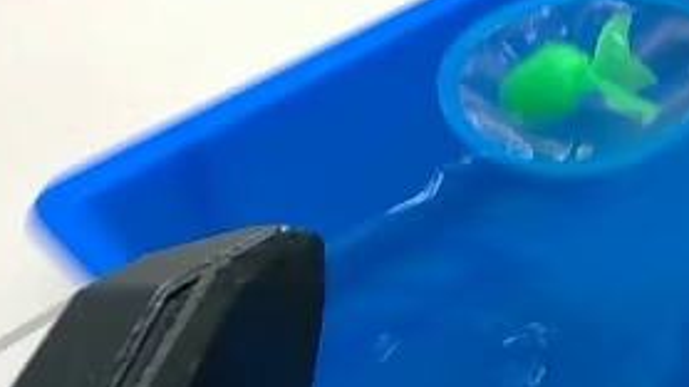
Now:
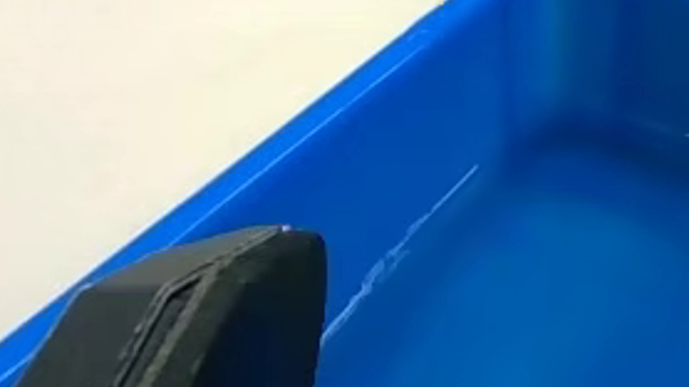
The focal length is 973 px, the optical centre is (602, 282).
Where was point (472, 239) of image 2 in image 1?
hidden
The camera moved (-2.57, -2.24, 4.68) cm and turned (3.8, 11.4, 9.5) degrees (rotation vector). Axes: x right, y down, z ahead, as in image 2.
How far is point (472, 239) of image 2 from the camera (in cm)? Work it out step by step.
In image 1: hidden, so can't triangulate
Depth ≈ 30.6 cm
